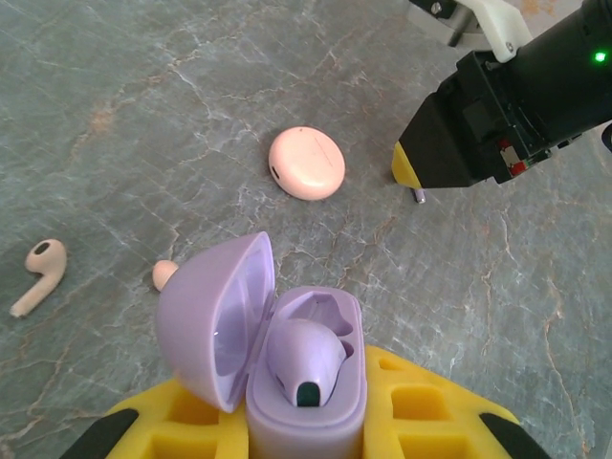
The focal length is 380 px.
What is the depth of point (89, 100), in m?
0.203
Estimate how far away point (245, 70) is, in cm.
26.4
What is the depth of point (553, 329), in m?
0.296
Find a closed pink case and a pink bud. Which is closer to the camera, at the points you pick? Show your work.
Closed pink case: pixel (306, 163), depth ≈ 22.6 cm
Pink bud: pixel (54, 264), depth ≈ 15.6 cm
Depths: 15.6 < 22.6
Closer to the camera: pink bud
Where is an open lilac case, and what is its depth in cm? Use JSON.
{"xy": [306, 431], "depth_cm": 5.4}
